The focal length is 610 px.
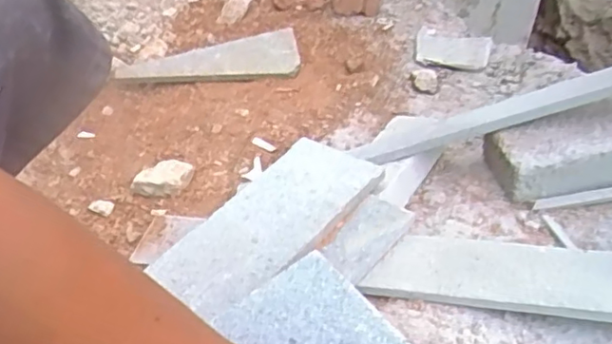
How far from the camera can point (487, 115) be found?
0.733 m

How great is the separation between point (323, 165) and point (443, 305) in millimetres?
218

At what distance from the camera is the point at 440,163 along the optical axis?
800 mm

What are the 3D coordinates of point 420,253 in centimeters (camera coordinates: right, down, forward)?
(11.9, 8.4, 63.4)

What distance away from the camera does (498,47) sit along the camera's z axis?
1001mm

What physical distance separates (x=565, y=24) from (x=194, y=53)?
112.1 cm

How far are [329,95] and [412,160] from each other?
0.257m

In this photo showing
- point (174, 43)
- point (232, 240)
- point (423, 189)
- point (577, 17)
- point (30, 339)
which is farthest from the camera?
point (577, 17)

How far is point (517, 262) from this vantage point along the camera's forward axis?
60.4 centimetres

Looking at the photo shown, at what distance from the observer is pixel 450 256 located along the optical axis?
624mm

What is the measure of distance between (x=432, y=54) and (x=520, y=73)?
0.145 metres

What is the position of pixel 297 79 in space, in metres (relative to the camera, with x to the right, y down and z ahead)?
(-0.013, -0.153, 1.009)

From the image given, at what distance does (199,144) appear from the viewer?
2.885 feet

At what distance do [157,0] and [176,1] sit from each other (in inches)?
1.42

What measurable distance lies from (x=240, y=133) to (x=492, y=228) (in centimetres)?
39.2

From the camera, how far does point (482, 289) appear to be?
23.14 inches

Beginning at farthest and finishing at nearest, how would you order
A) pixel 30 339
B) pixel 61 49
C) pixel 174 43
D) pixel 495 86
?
pixel 174 43, pixel 495 86, pixel 61 49, pixel 30 339

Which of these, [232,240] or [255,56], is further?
[255,56]

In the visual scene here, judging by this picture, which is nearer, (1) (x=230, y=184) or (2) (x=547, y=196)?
(2) (x=547, y=196)

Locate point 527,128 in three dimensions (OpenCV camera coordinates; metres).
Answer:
(0.262, -0.051, 0.721)

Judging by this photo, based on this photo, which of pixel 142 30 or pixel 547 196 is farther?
pixel 142 30

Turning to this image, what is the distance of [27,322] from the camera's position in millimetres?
226

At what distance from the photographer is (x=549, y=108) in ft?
2.332
